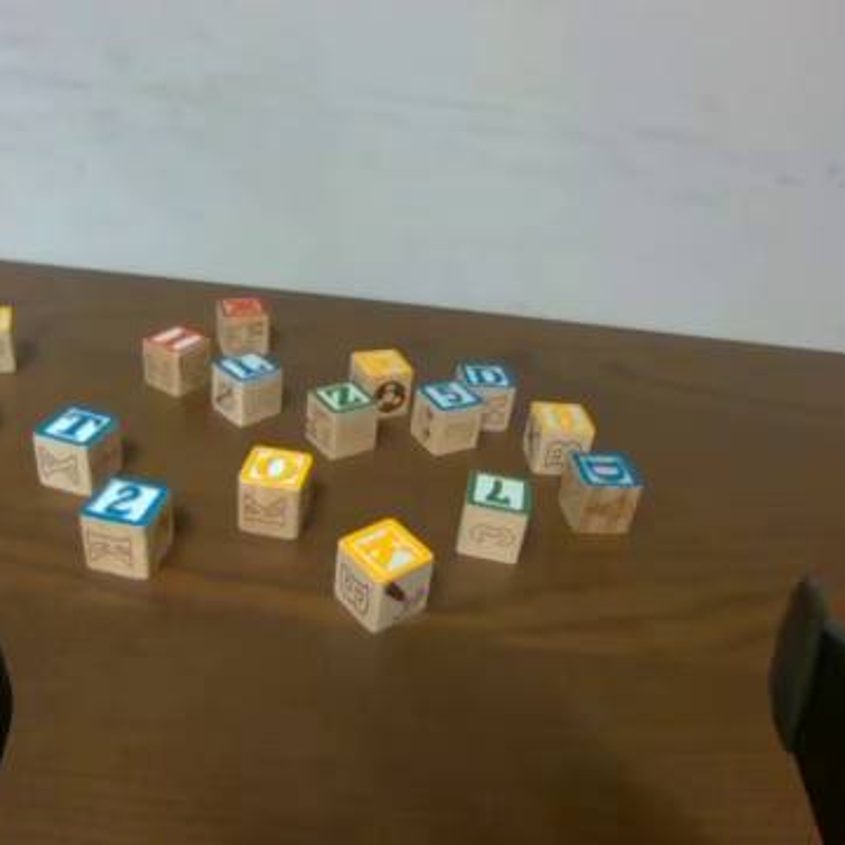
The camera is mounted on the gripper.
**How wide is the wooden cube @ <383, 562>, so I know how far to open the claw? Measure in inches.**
approximately 2 in

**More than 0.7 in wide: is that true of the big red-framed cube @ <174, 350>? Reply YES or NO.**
YES

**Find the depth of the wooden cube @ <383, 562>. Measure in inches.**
approximately 12 in

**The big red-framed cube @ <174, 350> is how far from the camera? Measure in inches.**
approximately 18 in

